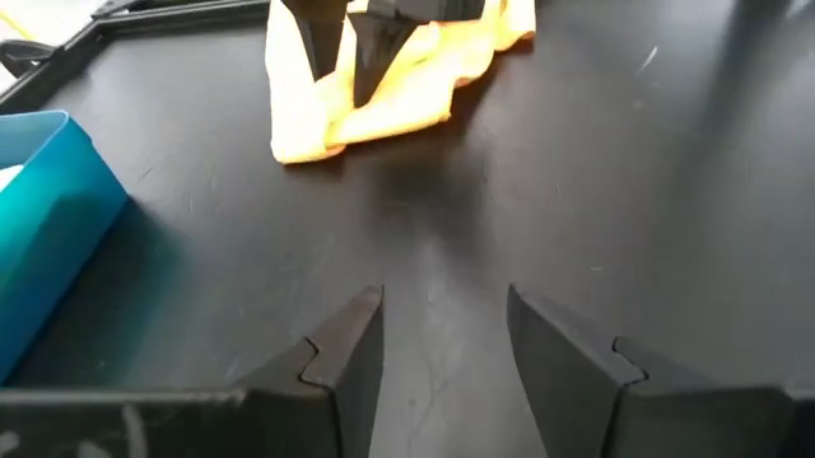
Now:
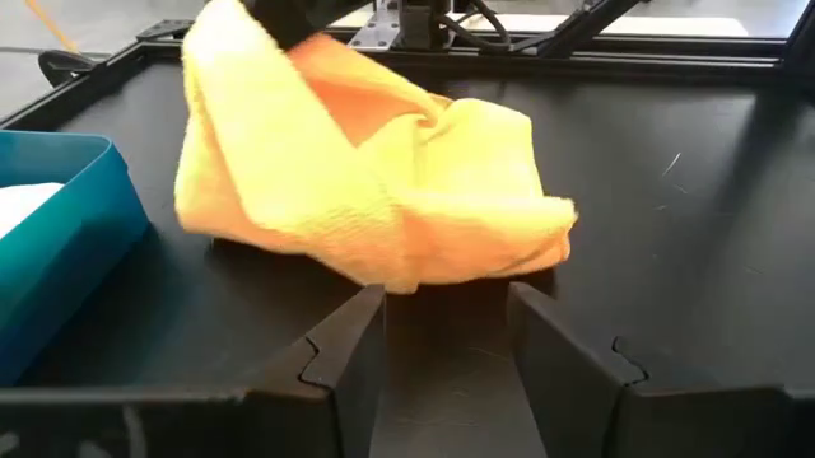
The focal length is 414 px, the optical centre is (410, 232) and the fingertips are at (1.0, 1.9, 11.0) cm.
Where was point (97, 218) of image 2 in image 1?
[70, 193]
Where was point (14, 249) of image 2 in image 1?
out of view
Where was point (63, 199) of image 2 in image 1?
[27, 177]
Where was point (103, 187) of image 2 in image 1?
[70, 162]
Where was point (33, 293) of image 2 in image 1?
[19, 272]
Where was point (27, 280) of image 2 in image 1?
[9, 260]
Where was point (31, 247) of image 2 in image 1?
[5, 227]
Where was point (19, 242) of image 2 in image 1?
out of view
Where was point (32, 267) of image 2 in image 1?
[10, 247]
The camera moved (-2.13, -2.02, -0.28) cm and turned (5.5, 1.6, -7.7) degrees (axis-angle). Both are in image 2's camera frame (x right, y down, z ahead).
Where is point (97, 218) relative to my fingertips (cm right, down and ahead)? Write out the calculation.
Match in image 1: (70, 193)
Lens distortion: small
Without the rotation = (70, 193) rotated by (-5.5, -1.6, 7.7) degrees = (60, 186)
Shift in x = 60 − 97 = -37 px
Pixels from centre = 60 − 410 = -350 px
Depth = (focal length × move right − pixels from centre × move ahead) / shift = (414 × (-2.13) − (-350) × (-0.28)) / (-37) = (-881.82 − 98) / (-37) = -979.82 / (-37) = 26.5 cm
Right of the camera ≈ -20.4 cm
Down from the camera ≈ -1.0 cm
From the fingertips = (right, down, depth) − fingertips = (-20.4, -1.0, 26.5) − (1.0, 1.9, 11.0) = (-21.4, -2.9, 15.5) cm
Between the fingers? no
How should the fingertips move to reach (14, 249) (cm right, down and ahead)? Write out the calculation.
Match in image 1: out of view, so can't triangulate
Estimated depth ≈ 21.4 cm
Right of the camera ≈ -20.8 cm
Down from the camera ≈ 0.9 cm
From the fingertips = (right, down, depth) − fingertips = (-20.8, 0.9, 21.4) − (1.0, 1.9, 11.0) = (-21.8, -1.0, 10.4) cm
Between the fingers? no
